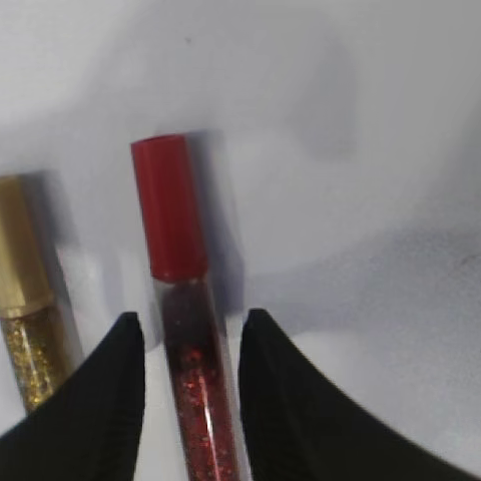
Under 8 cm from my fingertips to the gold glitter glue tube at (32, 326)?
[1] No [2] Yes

[2] Yes

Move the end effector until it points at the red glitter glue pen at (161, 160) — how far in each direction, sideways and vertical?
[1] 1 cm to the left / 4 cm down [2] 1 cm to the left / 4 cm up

[2] 1 cm to the left / 4 cm up

